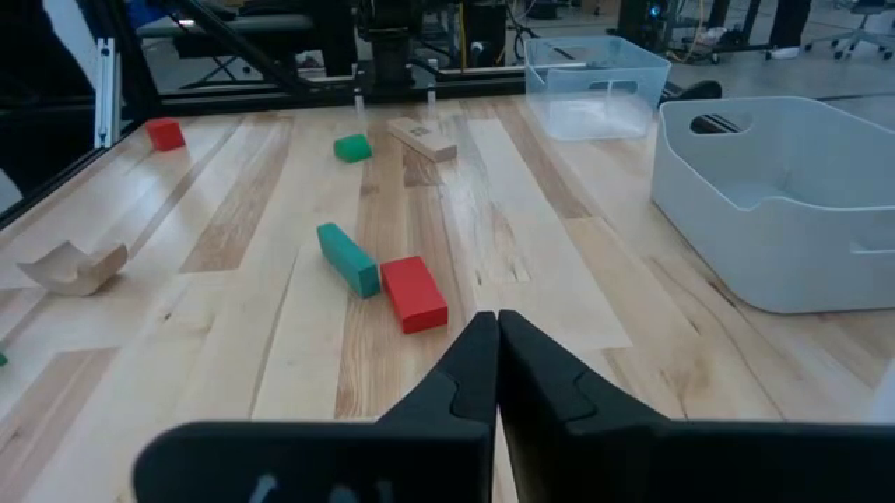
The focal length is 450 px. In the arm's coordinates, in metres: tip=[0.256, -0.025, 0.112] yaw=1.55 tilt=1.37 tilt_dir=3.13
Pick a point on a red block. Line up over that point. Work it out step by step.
Red block: at (409, 284)
Going straight down, the gripper lands: below the image
Offset right in the image ≈ -0.044 m
Offset up in the image ≈ 0.164 m
Image right, in the arm's axes = (cos(yaw), sin(yaw)) = (cos(1.55), sin(1.55)) = (0.021, 1.000)
Image up, in the arm's axes = (-sin(yaw), cos(yaw)) = (-1.000, 0.021)
Move = offset right · image right + offset up · image up = -0.044 · (0.021, 1.000) + 0.164 · (-1.000, 0.021) = (-0.165, -0.041) m
New position = tip + move = (0.256, -0.025) + (-0.165, -0.041) = (0.091, -0.066) m
Length of the move = √((-0.165)² + (-0.041)²) = 0.170 m
Lined up before the move (within 0.02 m)? 0.170 ≥ 0.02, so no
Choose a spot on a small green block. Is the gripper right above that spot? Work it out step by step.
Small green block: at (353, 151)
Going straight down, the gripper lands: below the image
Offset right in the image ≈ -0.128 m
Offset up in the image ≈ 0.407 m
Image right, in the arm's axes = (cos(yaw), sin(yaw)) = (cos(1.55), sin(1.55)) = (0.021, 1.000)
Image up, in the arm's axes = (-sin(yaw), cos(yaw)) = (-1.000, 0.021)
Move = offset right · image right + offset up · image up = -0.128 · (0.021, 1.000) + 0.407 · (-1.000, 0.021) = (-0.410, -0.119) m
New position = tip + move = (0.256, -0.025) + (-0.410, -0.119) = (-0.154, -0.144) m
Length of the move = √((-0.410)² + (-0.119)²) = 0.427 m
Lined up (within 0.02 m)? 0.427 ≥ 0.02, so no
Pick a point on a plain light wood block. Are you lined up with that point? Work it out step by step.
Plain light wood block: at (70, 271)
Going straight down, the gripper lands: below the image
Offset right in the image ≈ -0.291 m
Offset up in the image ≈ 0.179 m
Image right, in the arm's axes = (cos(yaw), sin(yaw)) = (cos(1.55), sin(1.55)) = (0.021, 1.000)
Image up, in the arm's axes = (-sin(yaw), cos(yaw)) = (-1.000, 0.021)
Move = offset right · image right + offset up · image up = -0.291 · (0.021, 1.000) + 0.179 · (-1.000, 0.021) = (-0.185, -0.287) m
New position = tip + move = (0.256, -0.025) + (-0.185, -0.287) = (0.071, -0.312) m
Length of the move = √((-0.185)² + (-0.287)²) = 0.341 m
Lined up (within 0.02 m)? 0.341 ≥ 0.02, so no
